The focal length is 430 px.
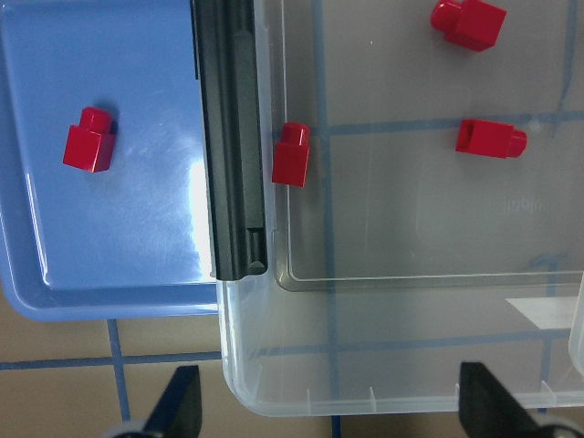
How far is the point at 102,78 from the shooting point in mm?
413

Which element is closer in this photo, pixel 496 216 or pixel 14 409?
pixel 496 216

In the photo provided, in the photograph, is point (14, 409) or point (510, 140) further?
point (14, 409)

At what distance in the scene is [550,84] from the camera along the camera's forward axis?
406mm

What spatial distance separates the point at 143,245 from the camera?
0.45 metres

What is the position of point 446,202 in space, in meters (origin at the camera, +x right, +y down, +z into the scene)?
(0.149, -0.018, 0.432)

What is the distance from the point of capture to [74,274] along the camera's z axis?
0.46m

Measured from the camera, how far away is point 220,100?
242mm

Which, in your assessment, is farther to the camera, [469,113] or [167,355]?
[167,355]

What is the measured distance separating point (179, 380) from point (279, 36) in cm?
34.7

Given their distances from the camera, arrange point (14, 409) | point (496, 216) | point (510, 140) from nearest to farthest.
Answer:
1. point (510, 140)
2. point (496, 216)
3. point (14, 409)

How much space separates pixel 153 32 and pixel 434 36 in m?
0.26

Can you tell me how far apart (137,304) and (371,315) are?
0.24m

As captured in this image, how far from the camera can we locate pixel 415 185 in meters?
0.43

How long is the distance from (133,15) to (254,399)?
35.5 cm

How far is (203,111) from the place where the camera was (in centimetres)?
24.5

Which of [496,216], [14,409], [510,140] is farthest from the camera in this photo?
[14,409]

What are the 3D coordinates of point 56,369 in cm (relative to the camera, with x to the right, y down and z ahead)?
(-27.6, 16.9, 48.1)

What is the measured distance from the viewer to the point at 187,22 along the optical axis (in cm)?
40.1

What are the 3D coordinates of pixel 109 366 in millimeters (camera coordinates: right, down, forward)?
(-214, 166, 480)

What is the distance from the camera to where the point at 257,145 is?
0.25 meters

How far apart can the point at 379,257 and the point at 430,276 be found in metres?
0.06

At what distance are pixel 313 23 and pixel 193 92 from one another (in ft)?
0.43
